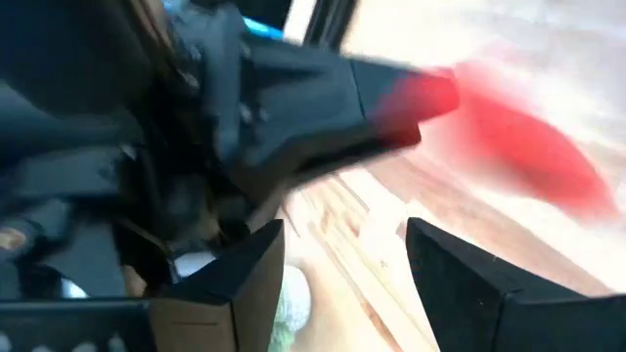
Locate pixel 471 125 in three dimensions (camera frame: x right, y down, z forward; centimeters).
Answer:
(13.6, -4.5, 28.0)

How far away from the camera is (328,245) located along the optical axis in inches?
17.06

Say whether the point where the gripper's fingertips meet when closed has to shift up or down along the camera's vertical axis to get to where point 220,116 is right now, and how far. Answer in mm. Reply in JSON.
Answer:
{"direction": "up", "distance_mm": 40}

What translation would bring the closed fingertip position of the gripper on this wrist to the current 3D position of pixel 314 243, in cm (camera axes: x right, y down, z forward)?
(-1.7, 7.9, 35.0)

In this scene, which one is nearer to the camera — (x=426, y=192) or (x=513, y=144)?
(x=513, y=144)

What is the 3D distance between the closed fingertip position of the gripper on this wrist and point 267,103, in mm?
55

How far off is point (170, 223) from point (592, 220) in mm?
254

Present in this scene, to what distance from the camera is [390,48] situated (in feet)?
1.199

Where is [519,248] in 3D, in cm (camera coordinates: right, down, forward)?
(15.5, 5.6, 24.2)

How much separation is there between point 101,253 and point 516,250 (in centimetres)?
26.7

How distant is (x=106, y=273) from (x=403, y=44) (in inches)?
13.71

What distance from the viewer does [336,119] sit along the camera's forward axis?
0.115m

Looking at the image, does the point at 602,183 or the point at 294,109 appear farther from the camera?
the point at 602,183

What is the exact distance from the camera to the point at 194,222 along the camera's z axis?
12.0cm

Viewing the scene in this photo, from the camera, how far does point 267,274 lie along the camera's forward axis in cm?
8.0

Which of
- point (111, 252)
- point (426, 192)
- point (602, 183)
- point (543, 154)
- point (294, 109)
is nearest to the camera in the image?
point (111, 252)

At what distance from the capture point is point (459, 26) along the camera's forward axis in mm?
296

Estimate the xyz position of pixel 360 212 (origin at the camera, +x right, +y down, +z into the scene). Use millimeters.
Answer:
(51, 44, 388)

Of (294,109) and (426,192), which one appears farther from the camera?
(426,192)

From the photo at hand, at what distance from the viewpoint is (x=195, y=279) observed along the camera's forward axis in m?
0.065

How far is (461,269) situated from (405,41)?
0.329 meters

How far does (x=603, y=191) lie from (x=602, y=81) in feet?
0.240

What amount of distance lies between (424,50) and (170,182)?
0.978 feet

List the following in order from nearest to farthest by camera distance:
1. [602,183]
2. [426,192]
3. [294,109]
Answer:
[294,109] < [602,183] < [426,192]

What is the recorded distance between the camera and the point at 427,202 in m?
0.311

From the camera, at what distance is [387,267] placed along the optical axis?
1.134 ft

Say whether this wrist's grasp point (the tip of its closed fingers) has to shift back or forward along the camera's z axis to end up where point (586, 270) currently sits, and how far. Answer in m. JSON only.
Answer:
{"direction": "forward", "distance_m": 0.100}
